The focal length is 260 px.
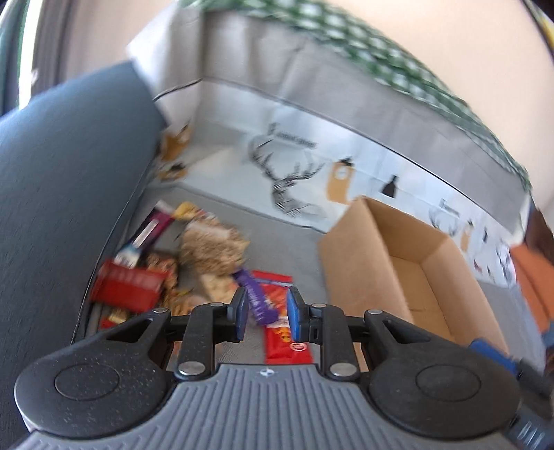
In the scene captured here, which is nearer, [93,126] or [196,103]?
[93,126]

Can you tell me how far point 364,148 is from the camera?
60.5cm

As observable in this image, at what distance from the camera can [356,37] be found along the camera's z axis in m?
0.438

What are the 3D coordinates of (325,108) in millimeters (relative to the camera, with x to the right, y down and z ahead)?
(131, -287, 541)

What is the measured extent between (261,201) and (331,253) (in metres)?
0.172

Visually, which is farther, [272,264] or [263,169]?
[263,169]

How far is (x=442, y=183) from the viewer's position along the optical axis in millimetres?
691

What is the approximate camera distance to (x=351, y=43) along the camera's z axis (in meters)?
0.440

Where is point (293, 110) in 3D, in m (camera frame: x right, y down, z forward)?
(0.055, -0.272, 0.532)

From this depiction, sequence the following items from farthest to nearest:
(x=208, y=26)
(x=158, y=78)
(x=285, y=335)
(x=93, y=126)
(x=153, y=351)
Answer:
(x=208, y=26) → (x=158, y=78) → (x=285, y=335) → (x=93, y=126) → (x=153, y=351)

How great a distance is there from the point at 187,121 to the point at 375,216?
385 mm

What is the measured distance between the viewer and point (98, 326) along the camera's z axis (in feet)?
0.714

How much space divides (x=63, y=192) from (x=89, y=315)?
0.461ft

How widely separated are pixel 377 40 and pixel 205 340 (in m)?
0.695

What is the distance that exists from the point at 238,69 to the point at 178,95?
5.96 inches

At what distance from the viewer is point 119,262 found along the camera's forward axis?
271mm

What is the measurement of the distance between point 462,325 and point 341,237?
0.322m

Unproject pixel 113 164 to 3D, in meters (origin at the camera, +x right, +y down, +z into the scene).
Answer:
(-0.170, -0.073, 0.237)

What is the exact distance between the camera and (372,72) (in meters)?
0.479

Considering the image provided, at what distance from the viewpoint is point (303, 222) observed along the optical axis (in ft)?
1.652

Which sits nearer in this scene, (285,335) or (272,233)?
(285,335)

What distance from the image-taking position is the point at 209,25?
387 mm

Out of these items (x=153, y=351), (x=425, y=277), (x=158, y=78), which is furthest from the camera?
(x=425, y=277)
